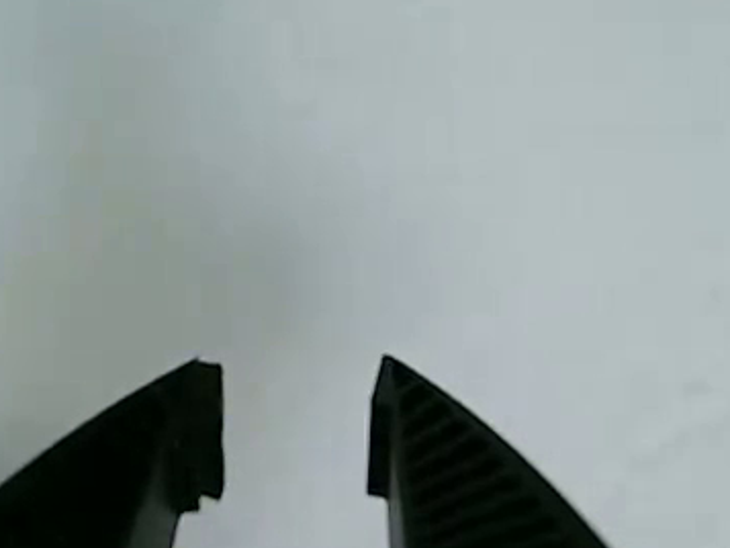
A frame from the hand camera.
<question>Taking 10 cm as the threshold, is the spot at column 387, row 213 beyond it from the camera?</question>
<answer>Yes</answer>
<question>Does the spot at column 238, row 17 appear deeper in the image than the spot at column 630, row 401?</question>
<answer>Yes</answer>
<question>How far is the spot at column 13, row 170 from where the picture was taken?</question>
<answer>Looks like 24 cm.</answer>
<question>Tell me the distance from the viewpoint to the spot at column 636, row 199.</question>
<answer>That's 23 cm.</answer>
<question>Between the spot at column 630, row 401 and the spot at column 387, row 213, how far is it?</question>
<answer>Straight line: 7 cm.</answer>
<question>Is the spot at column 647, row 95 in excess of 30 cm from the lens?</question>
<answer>No</answer>
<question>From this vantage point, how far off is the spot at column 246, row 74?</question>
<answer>Roughly 25 cm.</answer>
